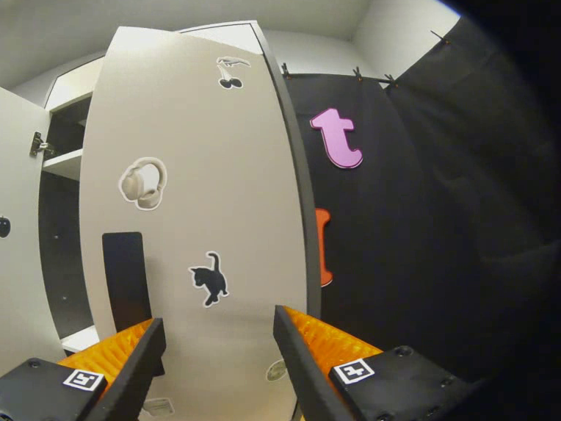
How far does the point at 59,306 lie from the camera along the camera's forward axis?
0.999 feet

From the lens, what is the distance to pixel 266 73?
324 millimetres

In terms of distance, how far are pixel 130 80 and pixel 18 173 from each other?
1.115 ft

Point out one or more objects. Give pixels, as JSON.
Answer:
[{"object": "black handle", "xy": [125, 279]}]

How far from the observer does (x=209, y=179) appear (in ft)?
0.760

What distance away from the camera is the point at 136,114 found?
0.619 feet

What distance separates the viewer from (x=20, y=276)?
210 millimetres

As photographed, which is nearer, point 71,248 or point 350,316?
point 71,248

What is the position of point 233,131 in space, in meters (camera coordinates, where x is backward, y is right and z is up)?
(-0.260, -0.051, 0.106)

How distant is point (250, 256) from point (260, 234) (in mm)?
29

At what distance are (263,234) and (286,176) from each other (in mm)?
90

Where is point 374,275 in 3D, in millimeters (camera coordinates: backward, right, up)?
(-809, 371, -266)

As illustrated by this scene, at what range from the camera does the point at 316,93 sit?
90.7 centimetres

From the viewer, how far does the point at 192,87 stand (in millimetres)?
235

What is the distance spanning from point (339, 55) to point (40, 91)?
5.878 feet

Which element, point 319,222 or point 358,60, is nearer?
point 319,222

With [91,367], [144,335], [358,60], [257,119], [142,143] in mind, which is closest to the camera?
[91,367]

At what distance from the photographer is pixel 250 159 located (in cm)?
26.8
